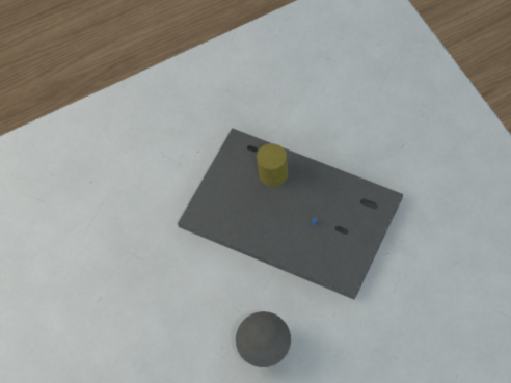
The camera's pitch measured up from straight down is 28°.
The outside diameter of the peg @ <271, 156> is 3.2 cm.
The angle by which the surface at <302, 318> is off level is 0°.
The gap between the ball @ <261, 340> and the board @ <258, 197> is 6.2 cm.
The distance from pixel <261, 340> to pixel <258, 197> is 18.9 cm.
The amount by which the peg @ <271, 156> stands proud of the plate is 4.0 cm.
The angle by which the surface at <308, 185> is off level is 0°.
